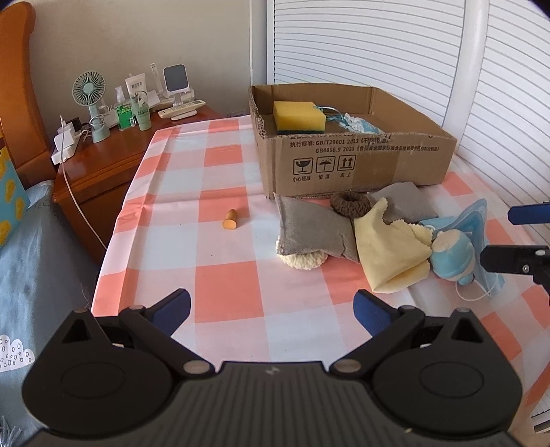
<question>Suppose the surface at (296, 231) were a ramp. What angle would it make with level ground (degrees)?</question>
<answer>9°.</answer>
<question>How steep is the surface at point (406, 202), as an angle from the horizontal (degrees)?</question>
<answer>12°.</answer>
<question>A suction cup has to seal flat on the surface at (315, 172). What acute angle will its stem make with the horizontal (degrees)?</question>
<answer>0°.</answer>
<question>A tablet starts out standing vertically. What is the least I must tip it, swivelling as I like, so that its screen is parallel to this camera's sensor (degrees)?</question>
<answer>45°.</answer>
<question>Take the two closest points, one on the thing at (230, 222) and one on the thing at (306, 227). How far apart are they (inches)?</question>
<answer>1.6 in.</answer>
